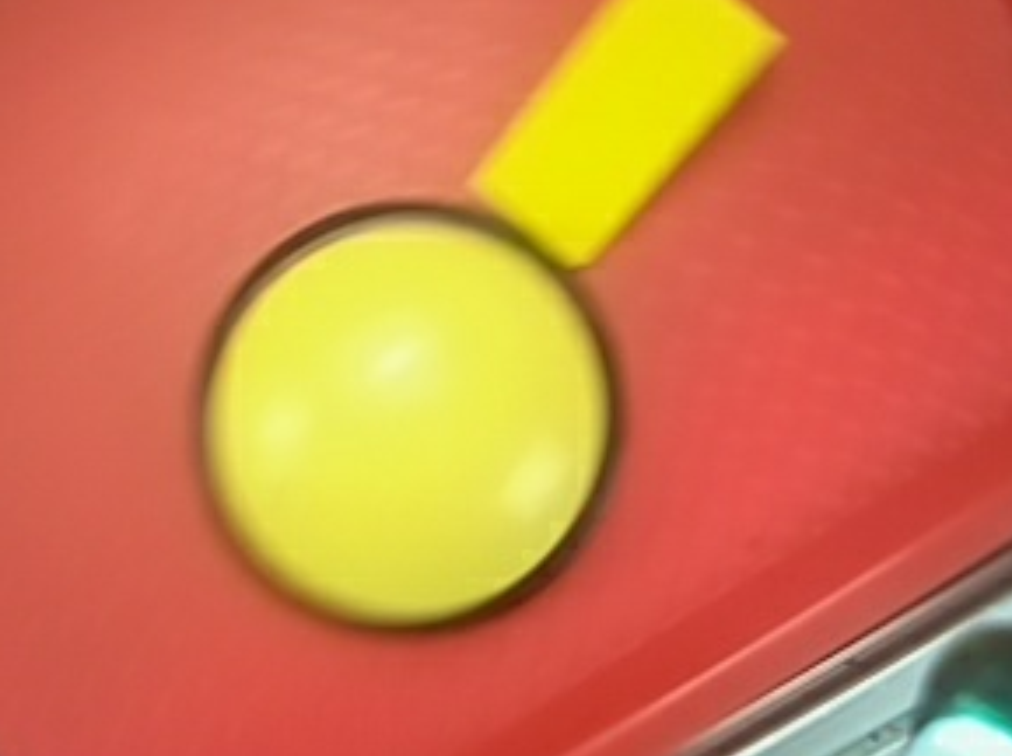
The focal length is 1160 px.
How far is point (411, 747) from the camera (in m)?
0.248
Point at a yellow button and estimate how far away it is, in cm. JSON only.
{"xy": [414, 379], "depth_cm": 22.7}
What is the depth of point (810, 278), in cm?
25.4
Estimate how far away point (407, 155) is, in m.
0.254
